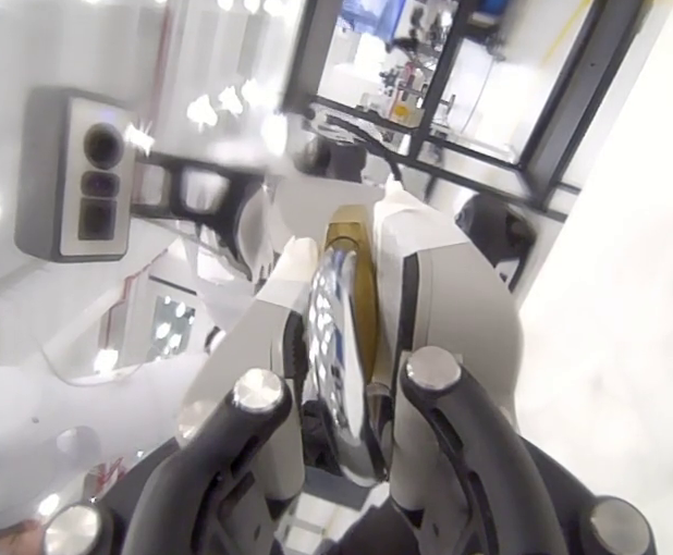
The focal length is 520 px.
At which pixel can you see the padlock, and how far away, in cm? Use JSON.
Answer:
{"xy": [344, 329], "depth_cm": 10.3}

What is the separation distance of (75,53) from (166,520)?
5505 millimetres

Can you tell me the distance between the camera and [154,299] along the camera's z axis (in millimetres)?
6129

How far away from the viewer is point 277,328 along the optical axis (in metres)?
0.099

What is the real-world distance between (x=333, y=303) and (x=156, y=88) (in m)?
6.228

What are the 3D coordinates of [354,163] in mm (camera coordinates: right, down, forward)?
(8, -45, 208)

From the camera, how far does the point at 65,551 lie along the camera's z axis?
71 mm

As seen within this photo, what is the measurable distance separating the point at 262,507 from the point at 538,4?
4.468 m

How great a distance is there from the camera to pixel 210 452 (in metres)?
0.077

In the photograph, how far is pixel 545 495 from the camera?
0.070m

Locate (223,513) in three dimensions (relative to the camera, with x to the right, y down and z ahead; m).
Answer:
(-0.016, 0.034, 0.076)

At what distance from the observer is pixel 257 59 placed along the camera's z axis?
5.737 metres

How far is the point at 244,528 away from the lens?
82mm

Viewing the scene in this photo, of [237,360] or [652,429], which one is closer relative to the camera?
[237,360]

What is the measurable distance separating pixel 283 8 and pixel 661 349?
596.6cm

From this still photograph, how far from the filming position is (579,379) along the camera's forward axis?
42.0 cm

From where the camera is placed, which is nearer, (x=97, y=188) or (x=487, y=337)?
(x=487, y=337)

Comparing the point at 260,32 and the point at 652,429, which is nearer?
the point at 652,429
